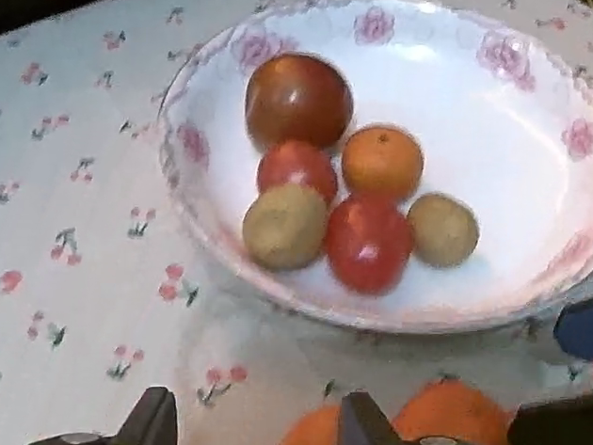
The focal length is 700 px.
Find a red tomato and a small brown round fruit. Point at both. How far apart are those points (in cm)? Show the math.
Red tomato: at (369, 238), depth ≈ 22.2 cm
Small brown round fruit: at (447, 233), depth ≈ 23.0 cm
Difference in the image plane ≈ 2.8 cm
Depth difference = 23.0 - 22.2 = 0.8 cm
Distance = √(difference in the image plane² + depth difference²) = √(2.8² + 0.8²) = 2.9 cm
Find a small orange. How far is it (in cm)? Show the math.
Location: (379, 157)
Edge pixels: (341, 152), (422, 169)
Size in the image = √((422 - 341)² + (169 - 152)²) = 83 px
True size ≈ 3.0 cm
Distance = focal length · true size / size in the image = 700 · 3.0 / 83 = 25.3 cm
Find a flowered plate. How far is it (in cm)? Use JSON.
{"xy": [510, 132], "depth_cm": 28.6}
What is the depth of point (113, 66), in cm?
33.0
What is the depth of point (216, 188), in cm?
25.6
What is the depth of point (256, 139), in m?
0.263
